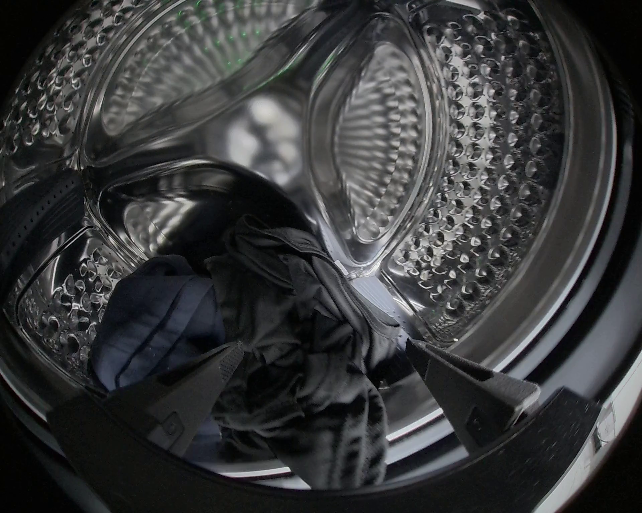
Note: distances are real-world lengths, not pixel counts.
How far is the spot at pixel 378,243 located from the spot at pixel 280,303?

About 21.6 cm

How far is the spot at pixel 265,351 located from the spot at pixel 466,172?

About 31.7 cm

How far is the spot at pixel 307,108 located from the spot at pixel 279,221?

About 12.8 cm

Tell me how far into the scene the spot at pixel 307,108 sits, measured from the camera.

About 13.1 cm

Which of the spot at pixel 279,221 and the spot at pixel 280,303 is at the greater distance from the camera?

The spot at pixel 279,221

What is the range offset of the spot at pixel 378,243 behind the spot at pixel 458,216?

About 9.3 cm

Tell me the distance from the camera to the spot at pixel 265,351.

About 11.6 cm

Depth estimate for the spot at pixel 466,172, please.

About 18.3 cm

